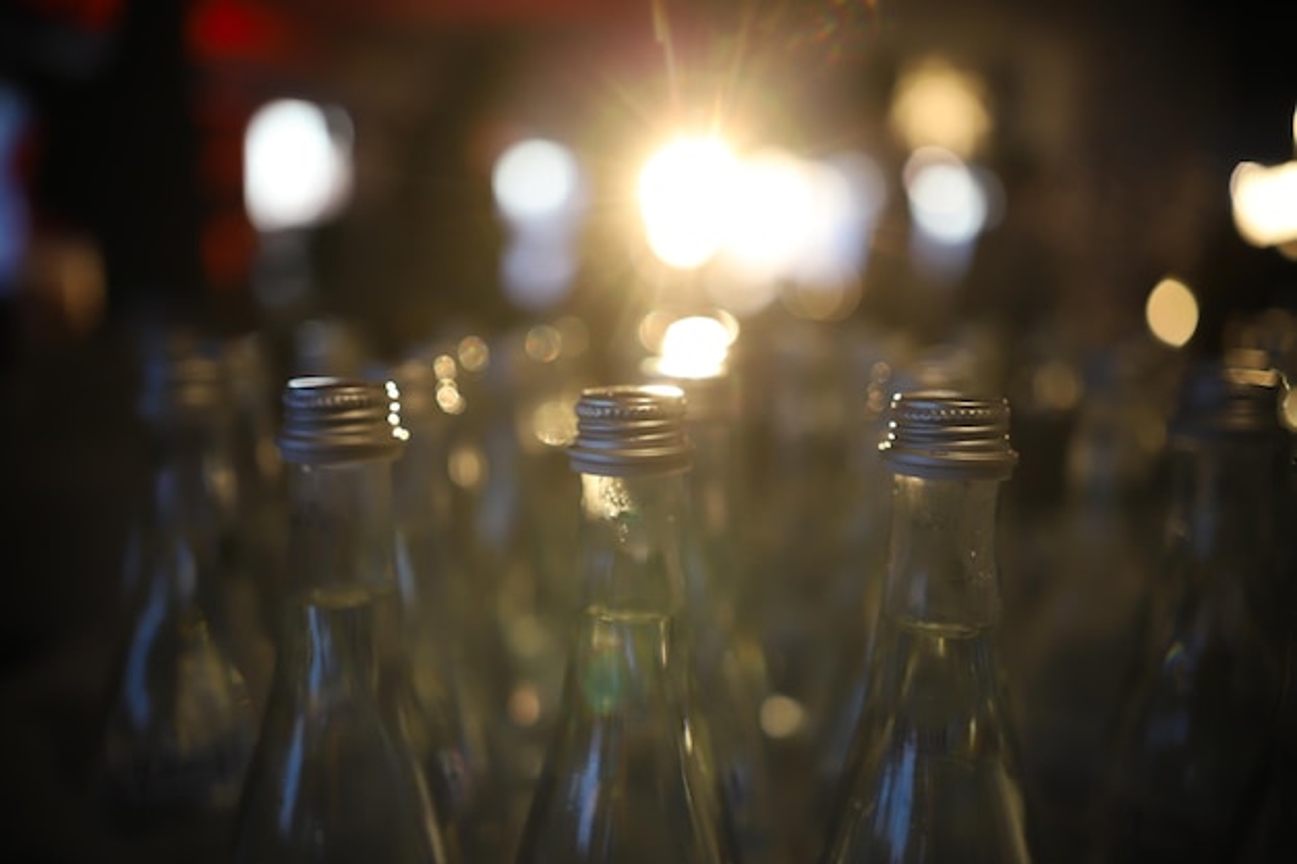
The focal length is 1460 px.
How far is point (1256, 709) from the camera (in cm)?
43.8
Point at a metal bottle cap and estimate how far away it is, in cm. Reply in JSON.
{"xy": [949, 438], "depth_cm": 34.3}
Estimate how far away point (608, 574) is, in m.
0.39
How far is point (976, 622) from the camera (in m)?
0.37
